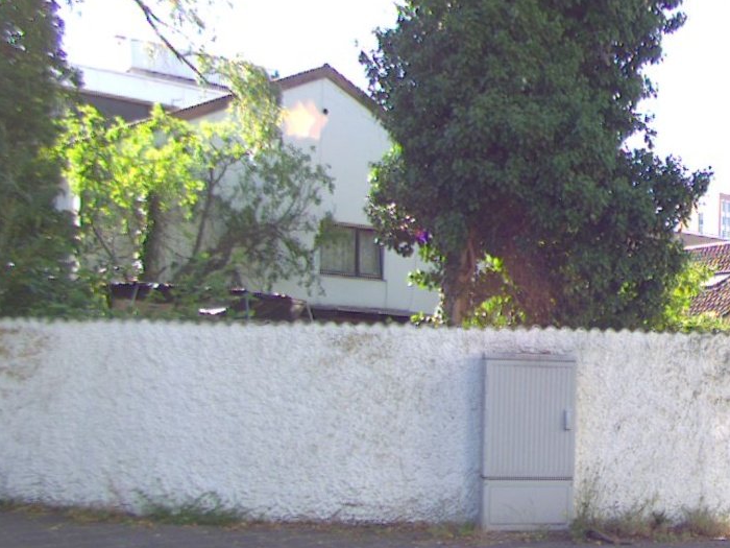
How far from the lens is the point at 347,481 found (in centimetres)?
868

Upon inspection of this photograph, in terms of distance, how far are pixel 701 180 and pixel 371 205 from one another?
3369 mm

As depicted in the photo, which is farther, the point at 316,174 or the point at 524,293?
the point at 316,174

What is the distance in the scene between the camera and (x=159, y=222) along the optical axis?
23989mm

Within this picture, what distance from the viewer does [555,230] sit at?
9442 mm

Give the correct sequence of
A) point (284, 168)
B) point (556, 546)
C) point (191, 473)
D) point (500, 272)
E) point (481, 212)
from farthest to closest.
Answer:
point (284, 168), point (500, 272), point (481, 212), point (191, 473), point (556, 546)

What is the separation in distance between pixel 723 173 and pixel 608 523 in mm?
3094

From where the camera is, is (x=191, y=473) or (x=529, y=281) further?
(x=529, y=281)

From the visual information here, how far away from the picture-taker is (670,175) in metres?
8.80

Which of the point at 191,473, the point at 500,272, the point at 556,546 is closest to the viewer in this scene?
the point at 556,546

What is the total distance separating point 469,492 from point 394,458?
68 cm

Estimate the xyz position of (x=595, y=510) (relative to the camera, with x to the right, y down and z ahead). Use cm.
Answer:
(193, 192, 850)

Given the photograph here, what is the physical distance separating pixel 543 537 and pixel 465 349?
1.65 m

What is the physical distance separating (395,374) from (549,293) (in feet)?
8.88

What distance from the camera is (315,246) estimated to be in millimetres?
24246

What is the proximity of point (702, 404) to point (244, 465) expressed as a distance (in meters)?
3.92

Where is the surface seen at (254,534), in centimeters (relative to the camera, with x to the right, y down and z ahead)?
(-81, 189, 803)

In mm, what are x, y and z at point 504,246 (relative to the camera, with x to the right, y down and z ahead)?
(1388, -278, 10415)

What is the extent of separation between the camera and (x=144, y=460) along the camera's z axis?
9.11 metres

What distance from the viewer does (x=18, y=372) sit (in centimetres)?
962

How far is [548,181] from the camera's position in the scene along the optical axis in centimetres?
868

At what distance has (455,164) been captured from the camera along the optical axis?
934 cm

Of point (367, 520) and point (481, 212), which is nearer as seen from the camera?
point (367, 520)
